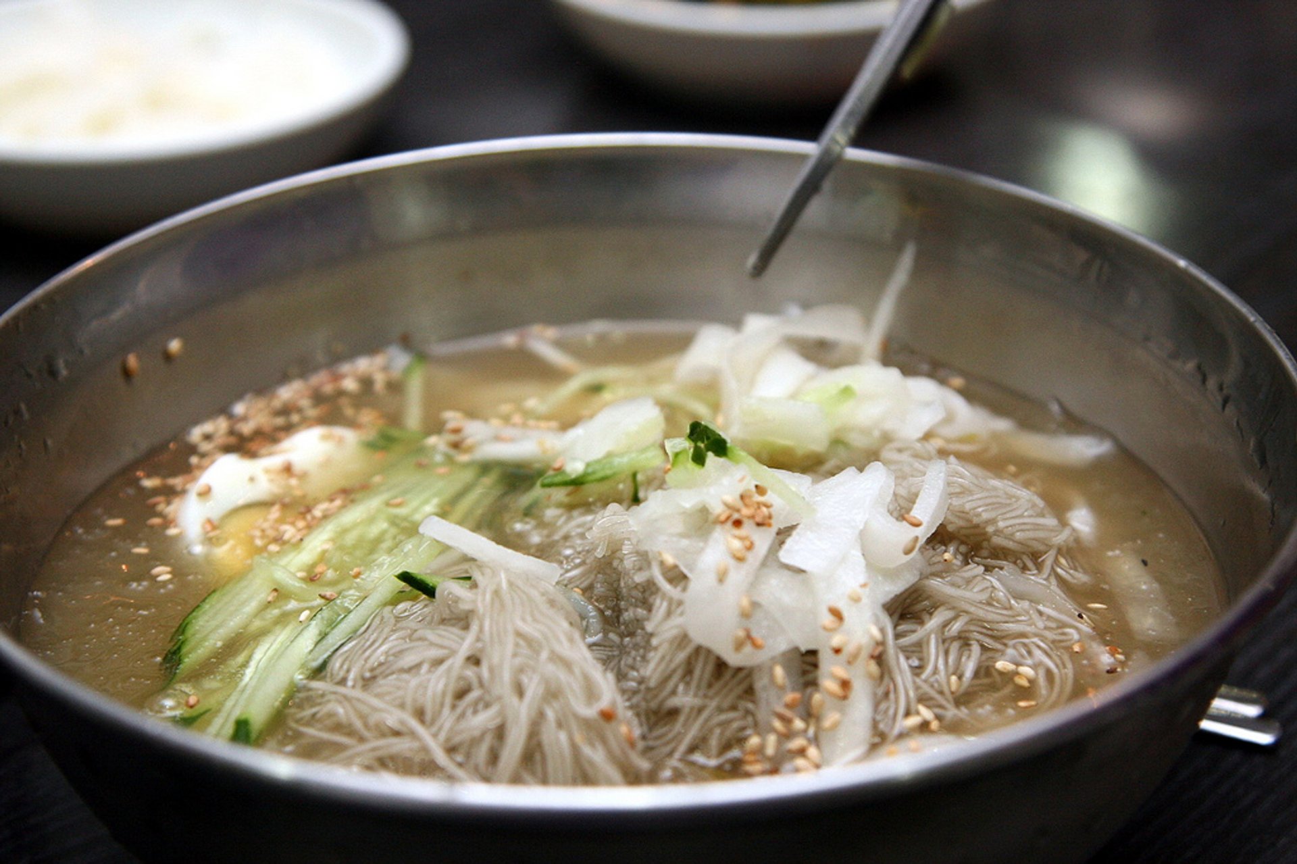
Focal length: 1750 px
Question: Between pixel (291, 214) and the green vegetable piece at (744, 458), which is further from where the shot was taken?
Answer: pixel (291, 214)

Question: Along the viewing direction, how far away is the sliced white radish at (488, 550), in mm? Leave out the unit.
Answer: 253

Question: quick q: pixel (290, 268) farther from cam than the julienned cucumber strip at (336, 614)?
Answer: Yes.

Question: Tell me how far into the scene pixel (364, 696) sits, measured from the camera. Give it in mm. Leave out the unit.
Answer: 239

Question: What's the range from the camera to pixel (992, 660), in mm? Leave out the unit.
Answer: 248

